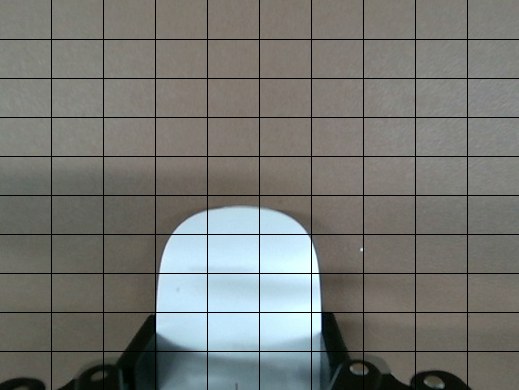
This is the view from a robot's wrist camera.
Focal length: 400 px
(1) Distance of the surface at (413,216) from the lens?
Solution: 15.5cm.
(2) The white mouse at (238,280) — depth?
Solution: 14.3cm.
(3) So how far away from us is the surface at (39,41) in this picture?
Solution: 15.4cm.
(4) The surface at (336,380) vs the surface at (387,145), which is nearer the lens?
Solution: The surface at (336,380).
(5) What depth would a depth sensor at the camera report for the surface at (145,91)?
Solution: 15.5cm.
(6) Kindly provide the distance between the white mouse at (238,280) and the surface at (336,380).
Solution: 4.8cm.
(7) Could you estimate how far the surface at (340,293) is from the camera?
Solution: 16.0cm.
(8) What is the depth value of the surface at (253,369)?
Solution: 14.1cm.
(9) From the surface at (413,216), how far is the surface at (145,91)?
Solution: 11.5cm.
